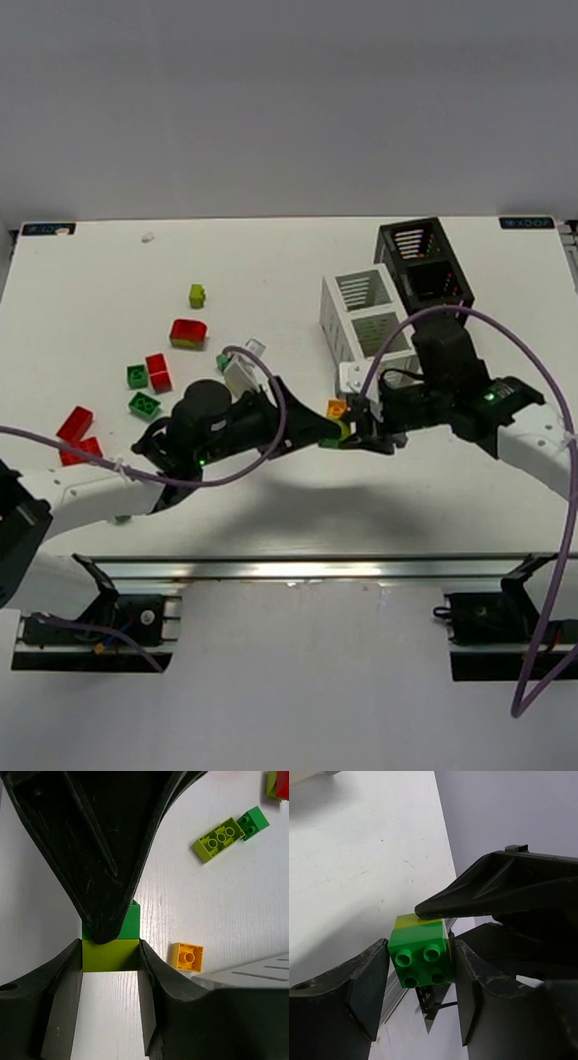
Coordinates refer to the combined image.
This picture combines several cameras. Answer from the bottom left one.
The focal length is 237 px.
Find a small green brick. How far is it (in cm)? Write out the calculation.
Position in the image: (253, 822)
Edges: (244, 813), (256, 832)
Apparent size = sqrt((256 - 244)^2 + (832 - 813)^2) = 22 px
Real size ≈ 3.0 cm
Distance from the camera = focal length * real size / apparent size = 237 * 3.0 / 22 = 32.3 cm
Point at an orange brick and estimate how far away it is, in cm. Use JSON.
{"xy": [187, 956], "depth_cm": 28.7}
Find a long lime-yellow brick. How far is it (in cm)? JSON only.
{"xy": [218, 839], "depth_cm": 32.1}
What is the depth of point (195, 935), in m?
0.309
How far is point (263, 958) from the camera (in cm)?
31.8
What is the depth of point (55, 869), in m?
0.103
